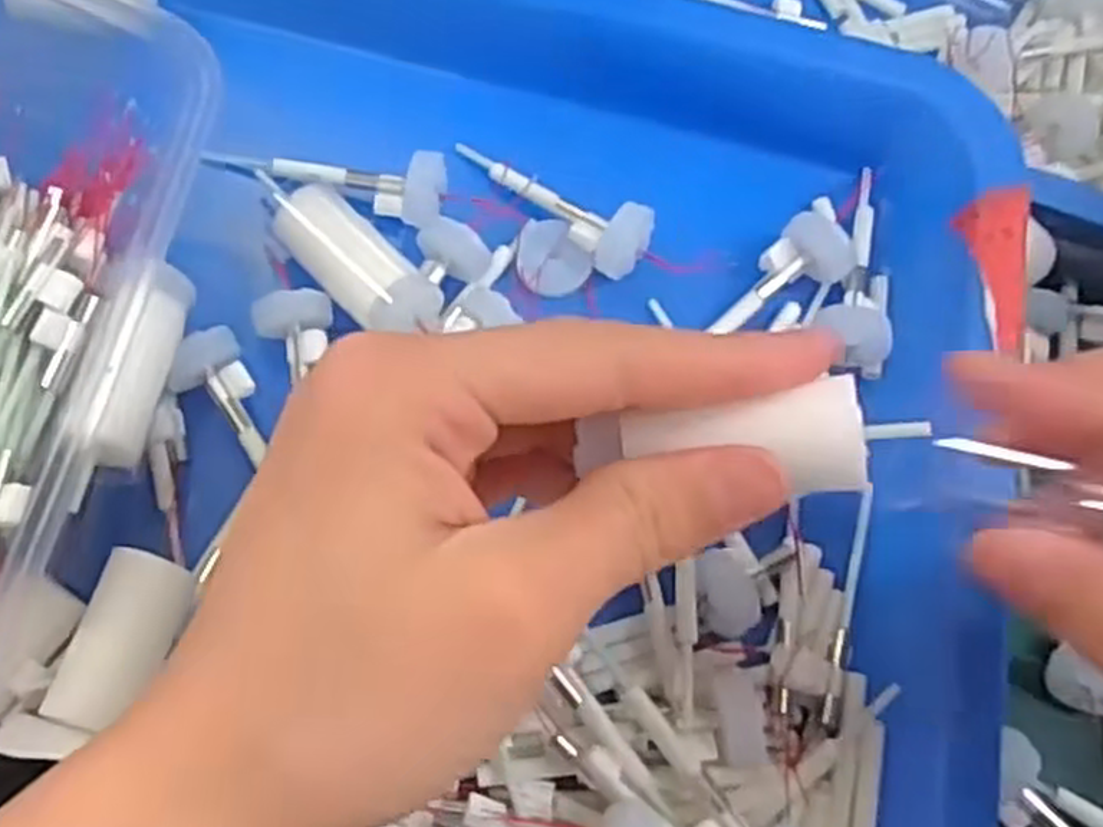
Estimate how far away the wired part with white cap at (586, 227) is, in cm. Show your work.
Opposite edges: (454, 150), (654, 218)
Actual size ≈ 5.9 cm
Apparent size = √((654 - 454)² + (218 - 150)²) = 211 px
Focal length ≈ 1020 px
Distance from the camera = focal length · actual size / apparent size = 1020 · 5.9 / 211 = 28.5 cm
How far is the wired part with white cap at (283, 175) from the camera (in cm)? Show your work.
Opposite edges: (206, 162), (445, 162)
Actual size ≈ 6.6 cm
Apparent size = 445 - 206 = 239 px
Distance from the camera = focal length · actual size / apparent size = 1020 · 6.6 / 239 = 28.2 cm
